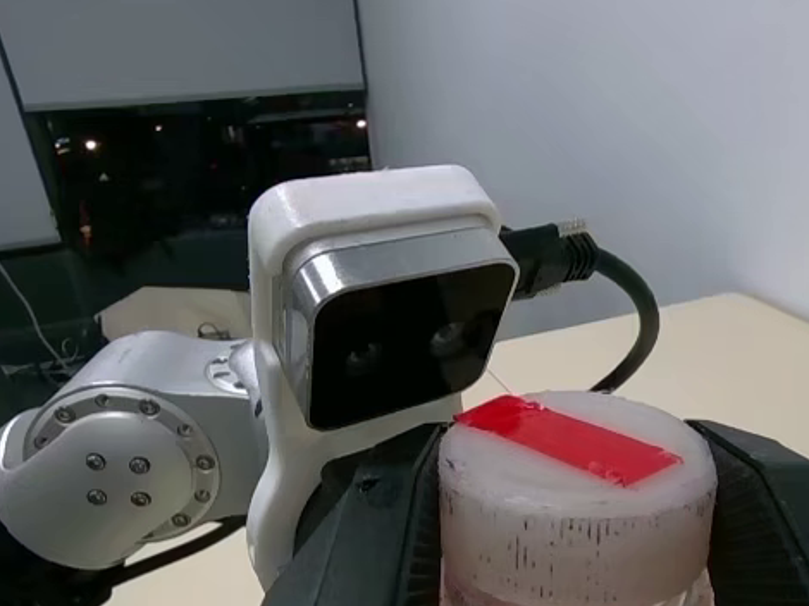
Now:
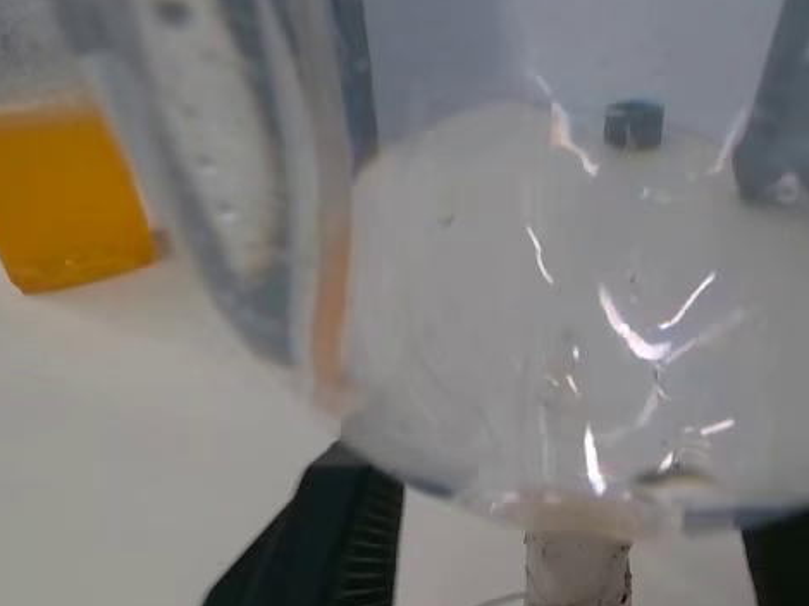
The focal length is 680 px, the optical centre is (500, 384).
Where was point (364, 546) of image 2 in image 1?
on the gripper
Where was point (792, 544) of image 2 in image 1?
on the gripper
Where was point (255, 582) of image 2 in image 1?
on the gripper
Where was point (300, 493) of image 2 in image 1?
on the gripper
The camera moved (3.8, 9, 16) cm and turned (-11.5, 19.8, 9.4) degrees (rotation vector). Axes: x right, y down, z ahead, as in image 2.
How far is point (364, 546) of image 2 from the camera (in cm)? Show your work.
Same point in image 1: it moves with the camera, so can't triangulate
Depth by eye ≈ 7.0 cm
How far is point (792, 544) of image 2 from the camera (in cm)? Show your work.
Same point in image 1: it moves with the camera, so can't triangulate
Depth by eye ≈ 7.5 cm
